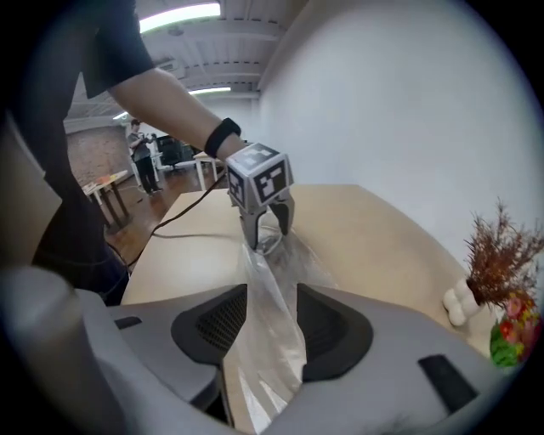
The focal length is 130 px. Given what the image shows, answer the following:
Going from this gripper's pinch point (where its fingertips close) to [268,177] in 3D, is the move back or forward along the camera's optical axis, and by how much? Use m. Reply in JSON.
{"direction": "forward", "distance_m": 0.057}

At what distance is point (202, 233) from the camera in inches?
12.08

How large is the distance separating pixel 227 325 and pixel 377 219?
0.549 meters

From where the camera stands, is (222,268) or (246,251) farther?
(246,251)

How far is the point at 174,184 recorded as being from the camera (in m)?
2.466

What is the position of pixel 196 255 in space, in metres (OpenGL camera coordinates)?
(-0.165, -0.080, -0.249)

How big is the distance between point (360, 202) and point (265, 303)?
0.568 m

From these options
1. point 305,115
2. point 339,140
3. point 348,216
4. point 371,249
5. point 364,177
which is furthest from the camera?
point 305,115

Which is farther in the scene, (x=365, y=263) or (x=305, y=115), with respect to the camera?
(x=305, y=115)

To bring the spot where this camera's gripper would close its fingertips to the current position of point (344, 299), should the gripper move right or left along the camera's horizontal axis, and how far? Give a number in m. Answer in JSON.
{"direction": "right", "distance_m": 0.054}

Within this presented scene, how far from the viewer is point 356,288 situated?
20.4 cm

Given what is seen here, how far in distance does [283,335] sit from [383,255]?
1.022 feet

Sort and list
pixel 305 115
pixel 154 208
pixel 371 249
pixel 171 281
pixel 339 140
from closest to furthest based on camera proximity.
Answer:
1. pixel 171 281
2. pixel 371 249
3. pixel 339 140
4. pixel 305 115
5. pixel 154 208

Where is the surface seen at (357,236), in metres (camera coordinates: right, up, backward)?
(0.243, -0.052, -0.327)

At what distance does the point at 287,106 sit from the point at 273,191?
6.884ft

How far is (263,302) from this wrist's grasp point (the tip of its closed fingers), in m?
0.116

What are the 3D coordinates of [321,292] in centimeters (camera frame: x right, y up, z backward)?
(3.6, -5.5, -8.4)

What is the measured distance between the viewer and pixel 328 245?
29.6 cm

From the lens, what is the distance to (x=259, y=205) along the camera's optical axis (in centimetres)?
18.6

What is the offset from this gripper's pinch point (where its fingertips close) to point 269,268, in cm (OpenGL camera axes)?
(0.2, -4.4, -13.5)

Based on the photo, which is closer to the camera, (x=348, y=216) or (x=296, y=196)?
(x=348, y=216)

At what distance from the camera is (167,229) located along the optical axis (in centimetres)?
30.3

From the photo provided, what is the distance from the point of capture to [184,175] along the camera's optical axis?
296.2 centimetres

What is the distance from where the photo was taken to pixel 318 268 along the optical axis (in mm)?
245

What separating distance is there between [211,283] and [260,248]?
0.409ft

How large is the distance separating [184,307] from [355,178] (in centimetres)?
99.9

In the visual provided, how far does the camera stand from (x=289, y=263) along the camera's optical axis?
252 mm
